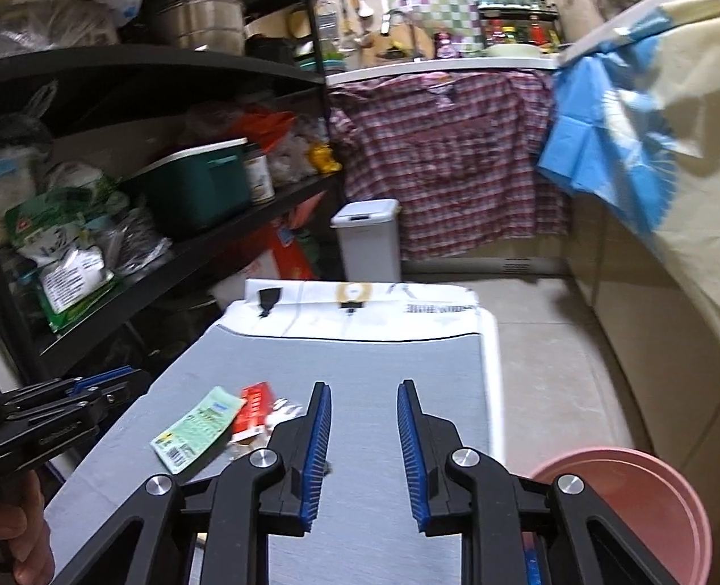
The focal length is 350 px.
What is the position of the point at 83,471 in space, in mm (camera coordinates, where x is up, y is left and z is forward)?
(-211, 337, 280)

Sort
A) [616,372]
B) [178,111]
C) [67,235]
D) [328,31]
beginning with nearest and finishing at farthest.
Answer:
[67,235], [616,372], [178,111], [328,31]

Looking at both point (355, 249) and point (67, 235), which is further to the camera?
point (355, 249)

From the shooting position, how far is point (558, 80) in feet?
2.716

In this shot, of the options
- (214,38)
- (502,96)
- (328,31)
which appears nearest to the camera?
(214,38)

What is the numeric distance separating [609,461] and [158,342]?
795 millimetres

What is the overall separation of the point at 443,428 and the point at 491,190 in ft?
3.863

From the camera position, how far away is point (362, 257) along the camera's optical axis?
112.8cm

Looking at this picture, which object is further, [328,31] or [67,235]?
[328,31]

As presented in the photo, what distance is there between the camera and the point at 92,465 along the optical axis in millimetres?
291

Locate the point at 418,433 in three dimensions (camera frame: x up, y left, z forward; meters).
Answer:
(-0.036, -0.015, 0.085)

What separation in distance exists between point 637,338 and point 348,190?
1.048 m

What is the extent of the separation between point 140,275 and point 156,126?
65.3 cm

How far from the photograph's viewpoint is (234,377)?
1.488 ft

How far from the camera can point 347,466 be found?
30.5 cm

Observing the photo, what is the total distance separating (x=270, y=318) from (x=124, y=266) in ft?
0.894

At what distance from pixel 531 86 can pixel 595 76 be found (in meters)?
0.403

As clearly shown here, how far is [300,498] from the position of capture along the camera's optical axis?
65mm

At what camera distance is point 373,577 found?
0.195 metres

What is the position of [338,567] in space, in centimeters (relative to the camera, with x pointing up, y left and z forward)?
(-21.2, 1.7, 20.8)

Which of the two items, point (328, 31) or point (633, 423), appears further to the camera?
point (328, 31)

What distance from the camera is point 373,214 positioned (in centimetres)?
107.4

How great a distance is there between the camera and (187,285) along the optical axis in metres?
0.735
